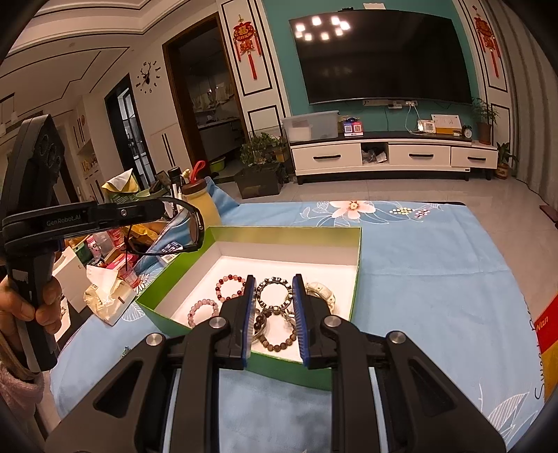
Tell me the distance from the viewpoint to the surface at x=326, y=355.
1: 3.0 cm
2: 6.5 cm

2

Tell me the distance from the viewpoint to the surface at x=445, y=274.
1: 4.8 cm
2: 25.0 cm
3: 8.3 cm
4: 14.4 cm

2

Tell me the distance from the viewpoint to the surface at x=393, y=245.
1: 154.4 cm
2: 72.7 cm
3: 34.2 cm
4: 327.9 cm

3

Tell me the distance from the viewpoint to the surface at x=276, y=156.
1: 321.0 cm
2: 202.2 cm
3: 127.3 cm

2

Tell me the distance from the viewpoint to the surface at x=181, y=150.
1: 253.5 cm
2: 152.1 cm

1

Tell me the distance from the viewpoint to the surface at x=157, y=283.
1: 28.4 cm
2: 49.4 cm

1

